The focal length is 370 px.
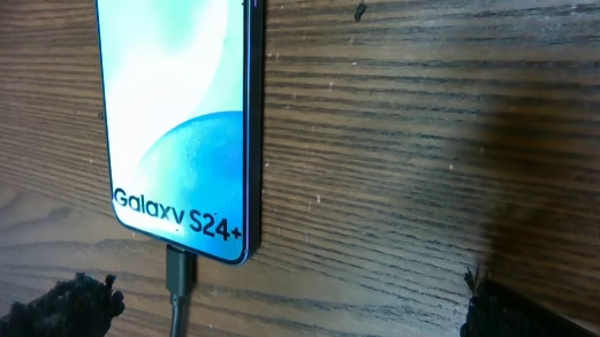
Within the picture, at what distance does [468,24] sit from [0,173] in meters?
0.263

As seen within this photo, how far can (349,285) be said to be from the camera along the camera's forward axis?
0.419ft

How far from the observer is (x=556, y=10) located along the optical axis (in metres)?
0.087

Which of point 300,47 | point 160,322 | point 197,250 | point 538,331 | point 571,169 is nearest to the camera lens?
point 538,331

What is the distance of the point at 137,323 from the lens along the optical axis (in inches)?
7.43

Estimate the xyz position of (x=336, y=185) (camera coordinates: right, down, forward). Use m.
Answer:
(0.012, 0.006, 0.122)

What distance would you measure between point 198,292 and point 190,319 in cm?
1.6

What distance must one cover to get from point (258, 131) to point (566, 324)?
0.316ft

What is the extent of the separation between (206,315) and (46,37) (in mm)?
152

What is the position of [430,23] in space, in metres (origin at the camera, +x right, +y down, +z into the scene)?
(0.035, -0.039, 0.099)

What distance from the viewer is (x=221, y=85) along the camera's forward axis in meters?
0.125

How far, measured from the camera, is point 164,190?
0.147 metres

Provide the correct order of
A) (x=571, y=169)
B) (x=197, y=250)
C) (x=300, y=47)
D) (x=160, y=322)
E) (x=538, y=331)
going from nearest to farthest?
(x=538, y=331)
(x=571, y=169)
(x=300, y=47)
(x=197, y=250)
(x=160, y=322)

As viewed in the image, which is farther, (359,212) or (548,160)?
(359,212)

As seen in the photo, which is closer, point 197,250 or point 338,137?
point 338,137

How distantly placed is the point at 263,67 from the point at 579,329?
0.347 feet

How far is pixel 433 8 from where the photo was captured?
0.098 meters

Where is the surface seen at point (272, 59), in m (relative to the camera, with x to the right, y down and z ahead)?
(-0.009, -0.036, 0.123)

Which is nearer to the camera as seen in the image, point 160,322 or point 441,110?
point 441,110

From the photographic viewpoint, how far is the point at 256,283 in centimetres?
14.7

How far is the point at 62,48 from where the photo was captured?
0.563 ft

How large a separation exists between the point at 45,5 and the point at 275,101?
132 millimetres

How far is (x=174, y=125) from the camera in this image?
0.137 meters
